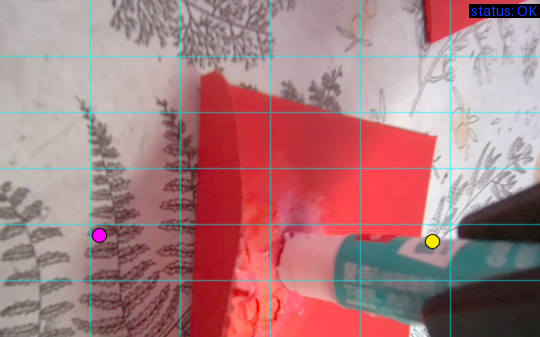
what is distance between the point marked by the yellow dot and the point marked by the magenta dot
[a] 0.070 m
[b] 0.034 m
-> a
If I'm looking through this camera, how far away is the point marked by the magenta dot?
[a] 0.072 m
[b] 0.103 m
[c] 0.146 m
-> a
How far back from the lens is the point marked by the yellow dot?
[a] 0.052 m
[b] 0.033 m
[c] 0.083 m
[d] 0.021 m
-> c
